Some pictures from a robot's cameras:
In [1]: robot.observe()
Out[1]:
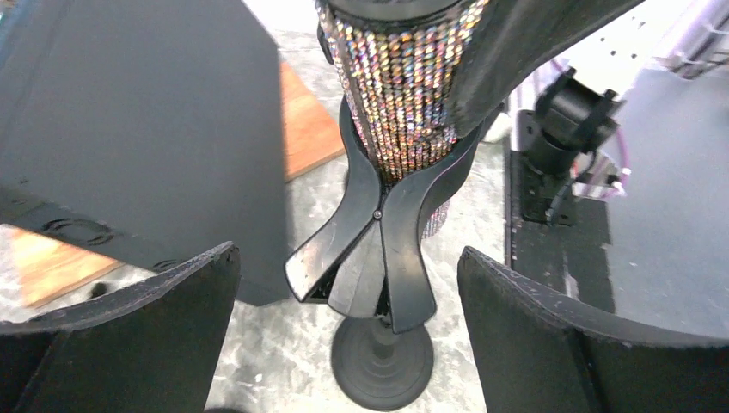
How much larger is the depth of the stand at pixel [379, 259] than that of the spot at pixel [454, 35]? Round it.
That's about 4cm.
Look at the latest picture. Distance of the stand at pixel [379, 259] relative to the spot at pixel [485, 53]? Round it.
Best guess: 6cm.
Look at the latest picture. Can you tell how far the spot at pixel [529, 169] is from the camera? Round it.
I'd estimate 51cm.
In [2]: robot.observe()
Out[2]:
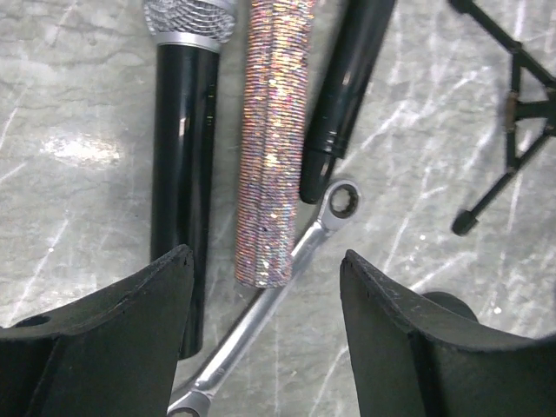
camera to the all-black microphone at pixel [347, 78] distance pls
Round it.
Roughly 25cm.
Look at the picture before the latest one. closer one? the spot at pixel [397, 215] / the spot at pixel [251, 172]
The spot at pixel [397, 215] is in front.
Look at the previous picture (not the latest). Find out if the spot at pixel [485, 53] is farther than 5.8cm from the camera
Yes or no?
Yes.
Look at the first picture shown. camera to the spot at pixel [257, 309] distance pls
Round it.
It's roughly 43cm from the lens.
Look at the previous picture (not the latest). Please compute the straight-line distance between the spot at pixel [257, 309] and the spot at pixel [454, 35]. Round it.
approx 41cm
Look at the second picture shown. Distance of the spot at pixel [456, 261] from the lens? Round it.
Maybe 34cm.
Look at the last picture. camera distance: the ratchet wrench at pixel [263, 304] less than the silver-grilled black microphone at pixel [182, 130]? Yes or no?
No.
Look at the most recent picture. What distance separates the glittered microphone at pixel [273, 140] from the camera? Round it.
Roughly 23cm.
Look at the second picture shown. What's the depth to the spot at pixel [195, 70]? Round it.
20cm.
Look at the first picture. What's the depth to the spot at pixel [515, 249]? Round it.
Depth: 46cm.
